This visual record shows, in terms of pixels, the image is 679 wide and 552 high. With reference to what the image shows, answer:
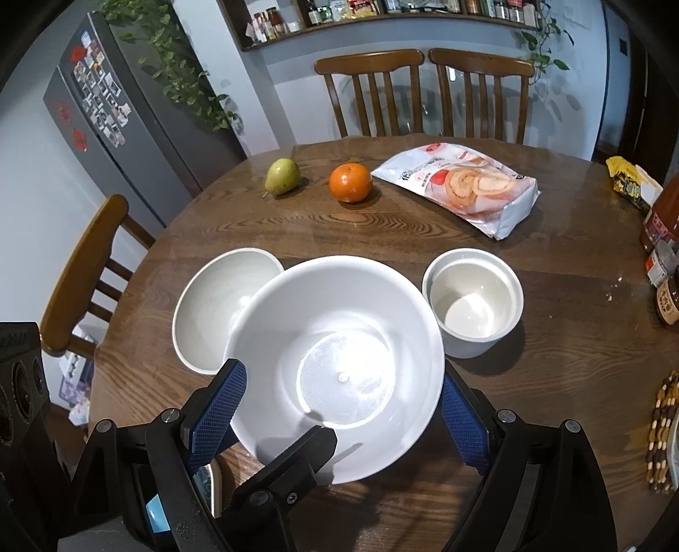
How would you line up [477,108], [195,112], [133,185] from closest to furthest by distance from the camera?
[477,108] → [195,112] → [133,185]

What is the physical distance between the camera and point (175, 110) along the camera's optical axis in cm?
78.5

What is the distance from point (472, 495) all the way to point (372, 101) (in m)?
1.185

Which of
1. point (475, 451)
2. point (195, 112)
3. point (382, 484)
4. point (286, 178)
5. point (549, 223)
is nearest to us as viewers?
point (475, 451)

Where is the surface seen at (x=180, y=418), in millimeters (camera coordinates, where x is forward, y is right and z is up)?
(67, -51, -41)

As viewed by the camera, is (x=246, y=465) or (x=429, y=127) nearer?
(x=246, y=465)

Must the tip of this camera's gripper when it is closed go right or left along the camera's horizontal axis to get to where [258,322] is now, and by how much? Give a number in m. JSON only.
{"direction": "left", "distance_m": 0.047}

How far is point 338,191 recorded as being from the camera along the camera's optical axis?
1.096 ft

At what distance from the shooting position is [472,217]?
0.854 feet

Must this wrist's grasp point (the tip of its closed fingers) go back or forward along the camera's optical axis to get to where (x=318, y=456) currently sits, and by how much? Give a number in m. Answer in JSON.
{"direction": "back", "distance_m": 0.036}

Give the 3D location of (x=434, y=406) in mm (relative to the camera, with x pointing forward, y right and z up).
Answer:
(94, 39, -47)

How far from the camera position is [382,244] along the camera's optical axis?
11.96 inches

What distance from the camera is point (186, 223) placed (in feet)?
1.519

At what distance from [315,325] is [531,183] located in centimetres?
28.7

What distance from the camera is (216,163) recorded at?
1.136 meters

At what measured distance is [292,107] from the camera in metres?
1.130

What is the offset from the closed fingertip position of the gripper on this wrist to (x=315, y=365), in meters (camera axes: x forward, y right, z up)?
(0.032, -0.015, -0.011)

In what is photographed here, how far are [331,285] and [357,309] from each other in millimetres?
22

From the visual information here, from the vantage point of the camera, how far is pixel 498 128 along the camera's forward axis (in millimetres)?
800

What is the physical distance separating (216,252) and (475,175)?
0.380 metres

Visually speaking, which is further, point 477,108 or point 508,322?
point 477,108

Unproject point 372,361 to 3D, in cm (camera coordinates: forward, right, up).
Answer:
(14.9, 2.1, -4.2)

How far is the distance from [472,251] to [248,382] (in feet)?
0.636

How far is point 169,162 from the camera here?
2.845 feet

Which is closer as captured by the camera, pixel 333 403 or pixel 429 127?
pixel 333 403

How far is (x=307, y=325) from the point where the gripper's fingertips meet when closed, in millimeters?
42

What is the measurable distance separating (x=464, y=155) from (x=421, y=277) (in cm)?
22.0
